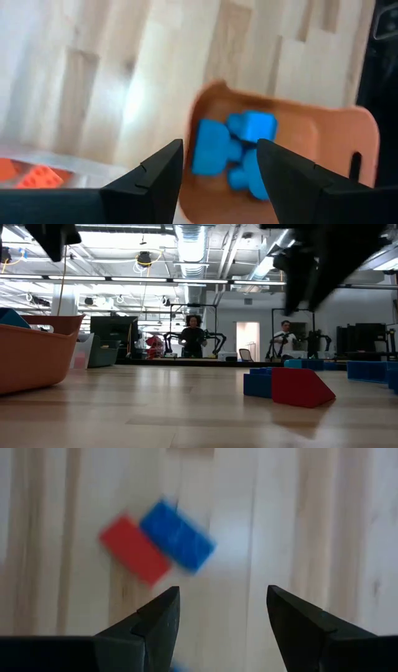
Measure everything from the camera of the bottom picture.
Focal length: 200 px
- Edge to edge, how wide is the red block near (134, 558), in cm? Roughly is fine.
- 3 cm
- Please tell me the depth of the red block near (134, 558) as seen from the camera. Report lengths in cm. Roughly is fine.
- 17 cm
